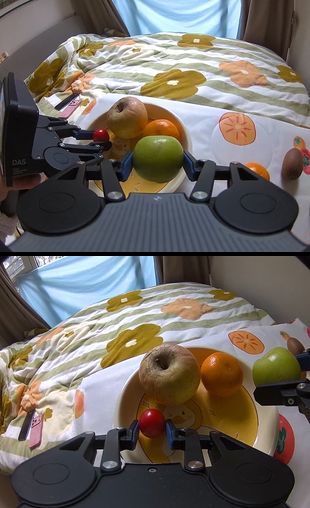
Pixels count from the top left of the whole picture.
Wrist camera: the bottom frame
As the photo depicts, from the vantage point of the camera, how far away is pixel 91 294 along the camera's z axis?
3.420 ft

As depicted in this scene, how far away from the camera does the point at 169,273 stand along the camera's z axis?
1.004m

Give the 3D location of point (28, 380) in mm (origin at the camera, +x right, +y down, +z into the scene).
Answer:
(-703, -55, 591)

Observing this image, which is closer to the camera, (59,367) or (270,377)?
(270,377)

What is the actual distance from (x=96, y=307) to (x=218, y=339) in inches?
38.17

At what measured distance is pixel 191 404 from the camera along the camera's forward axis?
182 mm

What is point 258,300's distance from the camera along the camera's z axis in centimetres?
70.6

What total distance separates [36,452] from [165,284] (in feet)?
4.349

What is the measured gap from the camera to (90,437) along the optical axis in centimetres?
8.9

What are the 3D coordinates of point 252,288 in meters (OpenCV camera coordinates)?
(0.754, -0.779, 0.687)

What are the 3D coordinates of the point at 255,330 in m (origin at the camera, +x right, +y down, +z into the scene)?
(0.251, -0.148, 0.267)

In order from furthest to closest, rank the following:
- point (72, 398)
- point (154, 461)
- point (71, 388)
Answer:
point (71, 388) → point (72, 398) → point (154, 461)

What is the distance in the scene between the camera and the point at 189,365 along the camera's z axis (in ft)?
0.475

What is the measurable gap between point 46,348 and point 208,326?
0.913 metres

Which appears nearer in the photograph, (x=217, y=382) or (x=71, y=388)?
(x=217, y=382)

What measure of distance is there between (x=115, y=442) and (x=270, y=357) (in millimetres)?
137

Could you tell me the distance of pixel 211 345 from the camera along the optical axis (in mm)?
250

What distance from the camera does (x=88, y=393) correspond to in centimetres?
22.7

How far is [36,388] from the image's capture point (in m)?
0.549

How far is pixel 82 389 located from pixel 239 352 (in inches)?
11.75

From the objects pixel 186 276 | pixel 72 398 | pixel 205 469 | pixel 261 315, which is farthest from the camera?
pixel 186 276

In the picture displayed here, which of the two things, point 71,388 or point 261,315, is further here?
point 261,315

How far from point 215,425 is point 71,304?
1500 mm
